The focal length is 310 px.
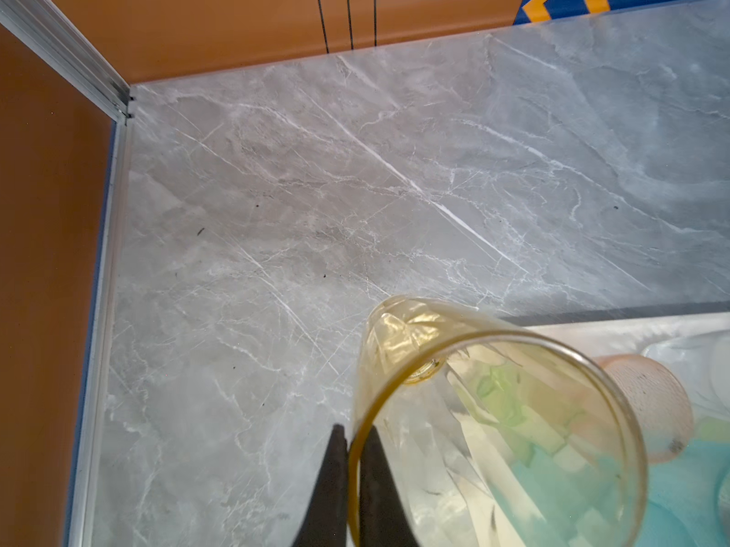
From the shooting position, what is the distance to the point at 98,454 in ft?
1.105

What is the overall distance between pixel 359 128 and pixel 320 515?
41.3 cm

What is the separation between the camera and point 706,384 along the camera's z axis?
0.819 ft

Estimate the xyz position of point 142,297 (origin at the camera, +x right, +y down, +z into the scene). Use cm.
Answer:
(-27.6, 2.8, 37.1)

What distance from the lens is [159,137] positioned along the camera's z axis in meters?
0.420

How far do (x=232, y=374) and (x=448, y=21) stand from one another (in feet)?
1.741

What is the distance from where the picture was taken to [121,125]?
1.539 ft

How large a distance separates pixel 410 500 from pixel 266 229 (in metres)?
0.337

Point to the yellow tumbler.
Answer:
(496,426)

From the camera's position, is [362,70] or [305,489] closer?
[305,489]

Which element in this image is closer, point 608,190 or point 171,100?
point 608,190

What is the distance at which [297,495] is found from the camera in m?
0.317

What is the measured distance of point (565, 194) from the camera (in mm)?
373

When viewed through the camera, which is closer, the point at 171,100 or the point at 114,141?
the point at 171,100

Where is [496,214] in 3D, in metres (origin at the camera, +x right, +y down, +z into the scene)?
(0.155, -0.066, 0.371)

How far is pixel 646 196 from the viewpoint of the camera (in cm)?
36.7

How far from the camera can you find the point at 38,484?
326 mm

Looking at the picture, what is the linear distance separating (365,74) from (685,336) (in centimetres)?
47.1
